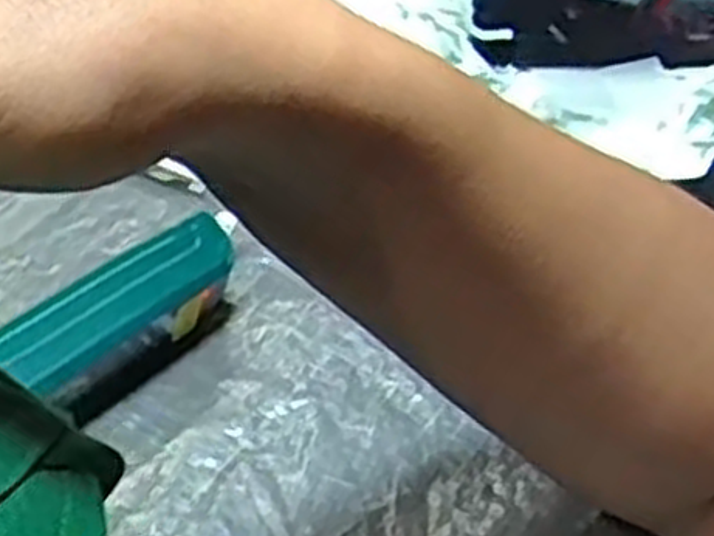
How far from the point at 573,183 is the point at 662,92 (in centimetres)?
31.3

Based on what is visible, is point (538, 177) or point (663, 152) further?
point (663, 152)

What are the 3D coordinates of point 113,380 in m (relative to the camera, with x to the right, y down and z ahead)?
(-0.093, 0.043, 0.446)

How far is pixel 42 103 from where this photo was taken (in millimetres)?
185

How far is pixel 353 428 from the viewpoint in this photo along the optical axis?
1.408ft

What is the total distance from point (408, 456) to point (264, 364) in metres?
0.068

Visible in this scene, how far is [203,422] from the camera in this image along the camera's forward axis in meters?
0.428

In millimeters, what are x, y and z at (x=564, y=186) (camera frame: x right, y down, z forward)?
(50, -20, 281)

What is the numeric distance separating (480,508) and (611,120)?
0.232 metres

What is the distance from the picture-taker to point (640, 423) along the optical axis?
0.313m

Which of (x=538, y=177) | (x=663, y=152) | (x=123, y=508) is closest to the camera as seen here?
(x=538, y=177)

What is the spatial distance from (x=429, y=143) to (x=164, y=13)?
7.1 cm

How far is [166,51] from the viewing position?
19.3 centimetres

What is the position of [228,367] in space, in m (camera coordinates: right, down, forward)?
(-0.050, 0.039, 0.449)

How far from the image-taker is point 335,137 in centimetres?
22.8

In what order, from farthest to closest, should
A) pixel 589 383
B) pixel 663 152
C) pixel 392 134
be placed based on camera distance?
pixel 663 152 > pixel 589 383 > pixel 392 134

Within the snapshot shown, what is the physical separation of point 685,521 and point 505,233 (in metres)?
0.136

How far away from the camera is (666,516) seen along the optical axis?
35.1 cm

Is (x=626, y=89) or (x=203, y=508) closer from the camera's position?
(x=203, y=508)

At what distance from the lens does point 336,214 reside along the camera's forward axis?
25.2 centimetres

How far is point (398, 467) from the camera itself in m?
0.417

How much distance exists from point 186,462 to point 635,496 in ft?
0.521

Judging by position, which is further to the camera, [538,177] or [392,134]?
[538,177]
